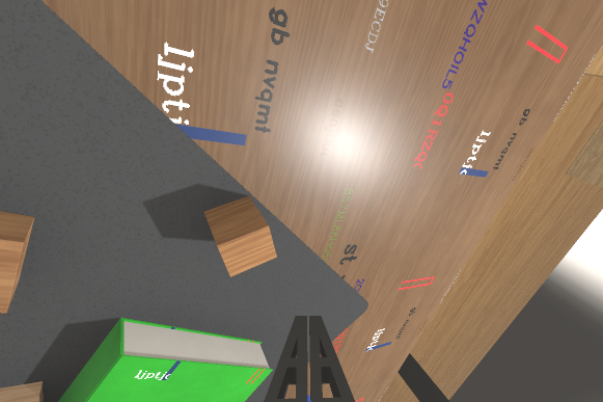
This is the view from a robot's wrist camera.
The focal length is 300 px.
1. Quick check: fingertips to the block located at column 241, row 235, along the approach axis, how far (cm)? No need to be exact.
about 7 centimeters
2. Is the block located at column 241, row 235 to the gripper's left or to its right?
left
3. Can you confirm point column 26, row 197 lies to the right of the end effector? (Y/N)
N
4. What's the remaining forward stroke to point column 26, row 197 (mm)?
about 58 millimeters
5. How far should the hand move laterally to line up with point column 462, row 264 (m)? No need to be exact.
0.22 meters to the right
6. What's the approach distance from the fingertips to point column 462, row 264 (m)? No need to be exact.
about 0.26 meters
